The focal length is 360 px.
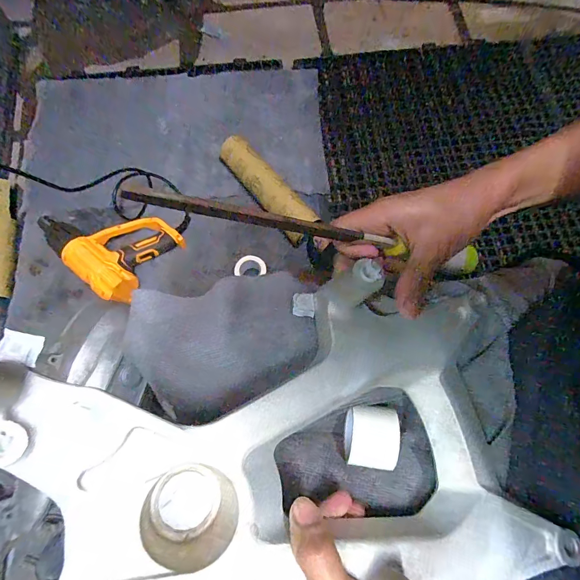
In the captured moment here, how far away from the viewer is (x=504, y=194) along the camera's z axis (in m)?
0.28

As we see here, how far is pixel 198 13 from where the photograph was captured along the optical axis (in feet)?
3.44

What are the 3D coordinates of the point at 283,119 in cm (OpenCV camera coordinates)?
(-1.7, -41.6, 86.9)

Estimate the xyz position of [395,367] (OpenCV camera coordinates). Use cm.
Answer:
(8.0, 5.9, 27.2)

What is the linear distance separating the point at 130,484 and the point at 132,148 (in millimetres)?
868

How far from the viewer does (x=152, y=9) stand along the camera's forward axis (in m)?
1.12

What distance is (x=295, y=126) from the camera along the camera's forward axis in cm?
86.7

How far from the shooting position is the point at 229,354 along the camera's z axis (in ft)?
0.92

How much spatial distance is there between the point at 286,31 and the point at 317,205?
23.10 inches

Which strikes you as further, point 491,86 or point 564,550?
point 491,86

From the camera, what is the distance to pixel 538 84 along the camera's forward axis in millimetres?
792

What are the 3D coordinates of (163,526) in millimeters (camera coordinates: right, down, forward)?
(-82, 154, 233)

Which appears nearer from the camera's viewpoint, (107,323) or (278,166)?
(107,323)

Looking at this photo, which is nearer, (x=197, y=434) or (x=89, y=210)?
(x=197, y=434)

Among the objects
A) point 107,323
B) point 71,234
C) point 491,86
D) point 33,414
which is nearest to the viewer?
point 33,414

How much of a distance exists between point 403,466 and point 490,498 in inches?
2.49

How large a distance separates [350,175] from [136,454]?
2.512 ft

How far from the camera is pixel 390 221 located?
0.879ft

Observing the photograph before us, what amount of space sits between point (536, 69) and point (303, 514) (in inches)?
38.15

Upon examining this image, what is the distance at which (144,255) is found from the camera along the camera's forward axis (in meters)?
0.73

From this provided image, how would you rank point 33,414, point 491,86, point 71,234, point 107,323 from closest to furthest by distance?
point 33,414, point 107,323, point 71,234, point 491,86

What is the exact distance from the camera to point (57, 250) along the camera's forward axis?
73.4 cm

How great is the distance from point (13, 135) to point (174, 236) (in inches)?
23.41
